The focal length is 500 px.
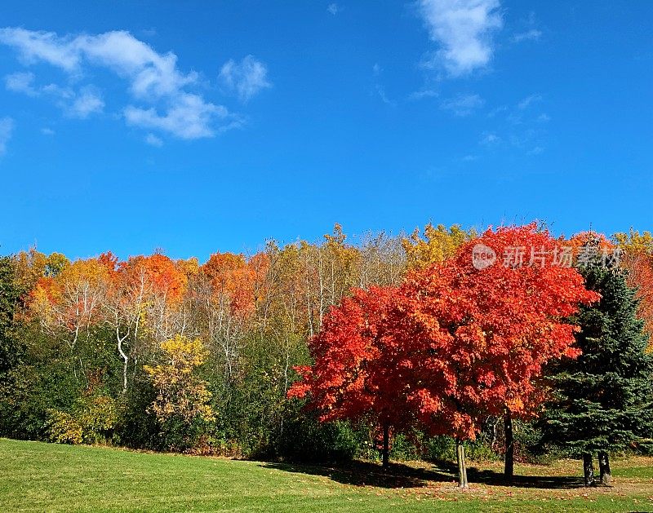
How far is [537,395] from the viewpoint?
1836 cm

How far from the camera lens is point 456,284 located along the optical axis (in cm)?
1714

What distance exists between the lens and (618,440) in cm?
1816

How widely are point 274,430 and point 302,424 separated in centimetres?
156

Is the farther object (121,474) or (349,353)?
(349,353)

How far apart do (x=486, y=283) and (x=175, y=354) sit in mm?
17548

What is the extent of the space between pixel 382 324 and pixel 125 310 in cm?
2159

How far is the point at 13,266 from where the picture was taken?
97.8 feet

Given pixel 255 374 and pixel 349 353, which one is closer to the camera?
pixel 349 353

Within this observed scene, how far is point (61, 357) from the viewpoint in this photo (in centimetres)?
3192

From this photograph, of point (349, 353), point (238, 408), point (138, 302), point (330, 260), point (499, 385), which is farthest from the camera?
point (330, 260)

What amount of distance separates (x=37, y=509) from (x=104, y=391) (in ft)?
64.1

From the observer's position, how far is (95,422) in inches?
1081

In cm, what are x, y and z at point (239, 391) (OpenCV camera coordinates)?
(-492, 767, 2828)

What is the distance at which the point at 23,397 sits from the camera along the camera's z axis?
2850cm

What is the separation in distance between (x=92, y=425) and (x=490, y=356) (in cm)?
2235

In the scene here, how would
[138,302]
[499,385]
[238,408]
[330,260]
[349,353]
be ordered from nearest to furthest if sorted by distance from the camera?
[499,385] → [349,353] → [238,408] → [138,302] → [330,260]

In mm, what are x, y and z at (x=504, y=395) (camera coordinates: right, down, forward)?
(5600, 4377, 15758)

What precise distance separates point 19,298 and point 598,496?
3242 centimetres

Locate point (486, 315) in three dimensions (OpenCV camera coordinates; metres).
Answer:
(4.97, 1.83, 15.57)

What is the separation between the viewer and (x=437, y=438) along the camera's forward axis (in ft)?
93.9

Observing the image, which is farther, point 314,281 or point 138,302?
point 314,281

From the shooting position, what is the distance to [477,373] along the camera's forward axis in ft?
51.6
